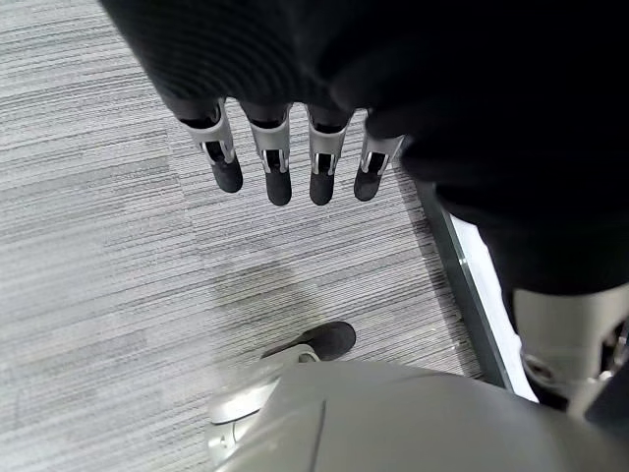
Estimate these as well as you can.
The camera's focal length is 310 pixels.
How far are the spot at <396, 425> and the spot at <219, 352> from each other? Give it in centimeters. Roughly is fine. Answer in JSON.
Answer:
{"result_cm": 46}
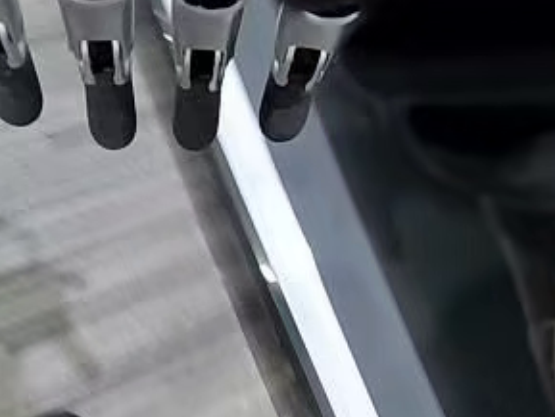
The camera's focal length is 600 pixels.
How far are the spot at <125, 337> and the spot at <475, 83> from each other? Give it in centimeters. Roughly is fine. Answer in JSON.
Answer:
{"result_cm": 50}
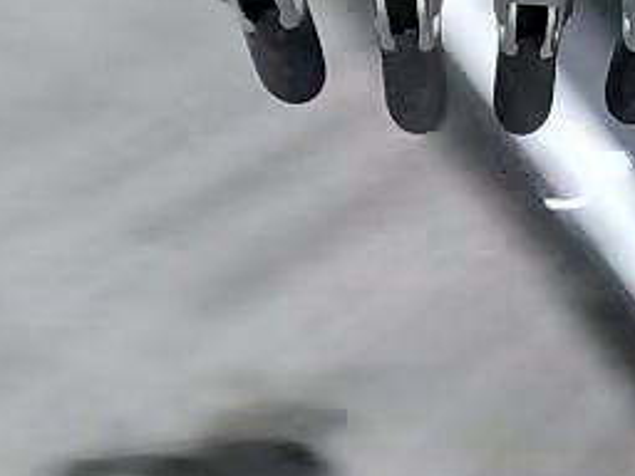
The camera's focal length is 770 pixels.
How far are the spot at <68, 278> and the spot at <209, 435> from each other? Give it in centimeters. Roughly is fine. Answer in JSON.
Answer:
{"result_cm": 14}
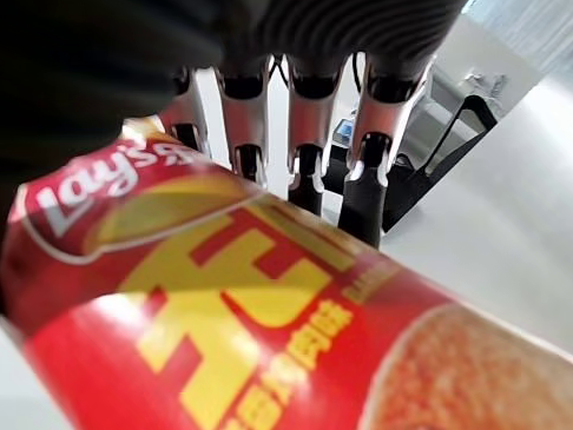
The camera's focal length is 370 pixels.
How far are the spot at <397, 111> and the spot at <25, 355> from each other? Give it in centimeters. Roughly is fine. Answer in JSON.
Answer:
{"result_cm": 12}
